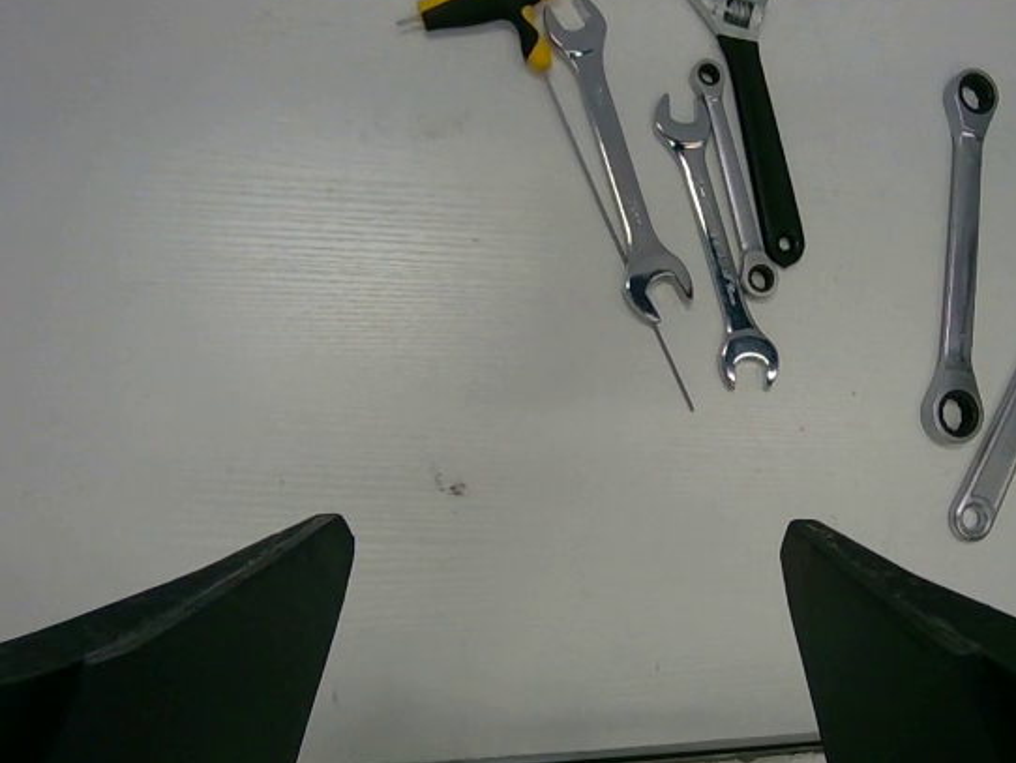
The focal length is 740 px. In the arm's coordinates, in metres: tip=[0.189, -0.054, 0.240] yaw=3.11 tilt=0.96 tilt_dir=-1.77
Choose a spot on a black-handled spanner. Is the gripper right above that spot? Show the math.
Black-handled spanner: at (763, 164)
Where the gripper would land: (478, 508)
Error right in the image: about 0.155 m
Error up in the image: about 0.193 m
Image right, in the arm's axes = (cos(yaw), sin(yaw)) = (cos(3.11), sin(3.11)) = (-1.000, 0.032)
Image up, in the arm's axes = (-sin(yaw), cos(yaw)) = (-0.032, -1.000)
Move = error right * image right + error up * image up = 0.155 * (-1.000, 0.032) + 0.193 * (-0.032, -1.000) = (-0.161, -0.188) m
Goal = tip + move = (0.189, -0.054) + (-0.161, -0.188) = (0.028, -0.242) m
Length of the move = sqrt((-0.161)^2 + (-0.188)^2) = 0.248 m
Lined up (within 0.02 m)? 0.248 >= 0.02, so no
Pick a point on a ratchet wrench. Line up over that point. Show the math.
Ratchet wrench: at (951, 409)
Where the gripper would land: (478, 508)
Error right in the image: about 0.278 m
Error up in the image: about 0.059 m
Image right, in the arm's axes = (cos(yaw), sin(yaw)) = (cos(3.11), sin(3.11)) = (-1.000, 0.032)
Image up, in the arm's axes = (-sin(yaw), cos(yaw)) = (-0.032, -1.000)
Move = error right * image right + error up * image up = 0.278 * (-1.000, 0.032) + 0.059 * (-0.032, -1.000) = (-0.280, -0.050) m
Goal = tip + move = (0.189, -0.054) + (-0.280, -0.050) = (-0.091, -0.104) m
Length of the move = sqrt((-0.280)^2 + (-0.050)^2) = 0.284 m
Lined up to begin with (within 0.02 m)? 0.284 >= 0.02, so no
